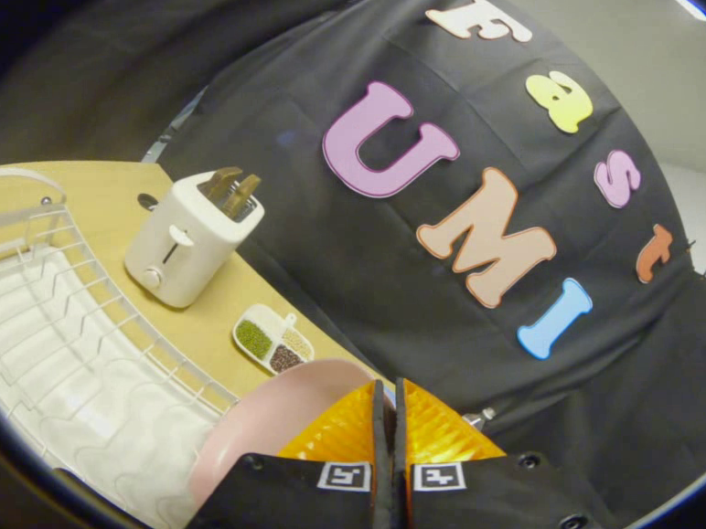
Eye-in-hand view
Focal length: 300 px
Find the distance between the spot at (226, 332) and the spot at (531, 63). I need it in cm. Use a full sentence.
A straight line from the spot at (226, 332) to the spot at (531, 63) would be 115.6 cm long.
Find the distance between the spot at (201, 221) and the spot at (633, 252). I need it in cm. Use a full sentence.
A straight line from the spot at (201, 221) to the spot at (633, 252) would be 118.6 cm long.
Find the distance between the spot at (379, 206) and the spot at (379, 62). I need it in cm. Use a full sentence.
A straight line from the spot at (379, 206) to the spot at (379, 62) would be 48.3 cm long.
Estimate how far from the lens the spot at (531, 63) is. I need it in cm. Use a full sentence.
Along the camera's viewing axis, the spot at (531, 63) is 60.3 cm out.
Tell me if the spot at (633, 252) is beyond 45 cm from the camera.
Yes.
